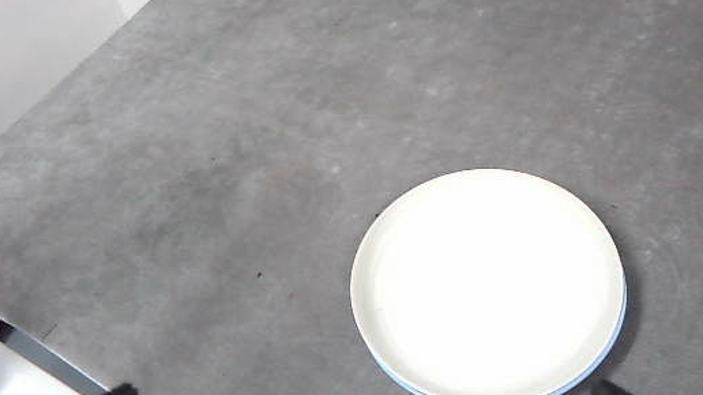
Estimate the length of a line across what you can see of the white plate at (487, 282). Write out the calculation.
Actual size: about 20.2 cm
Opposite edges: (359, 327), (617, 253)
Apparent size = sqrt((617 - 359)^2 + (327 - 253)^2) = 268 px
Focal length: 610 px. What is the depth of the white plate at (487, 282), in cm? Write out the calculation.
Distance = focal length * actual size / apparent size = 610 * 20.2 / 268 = 46.0 cm
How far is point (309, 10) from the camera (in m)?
0.782
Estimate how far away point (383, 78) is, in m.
0.671
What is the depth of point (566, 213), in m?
0.492
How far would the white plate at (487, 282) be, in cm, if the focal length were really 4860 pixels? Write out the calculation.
Distance = focal length * actual size / apparent size = 4860 * 20.2 / 268 = 366.3 cm
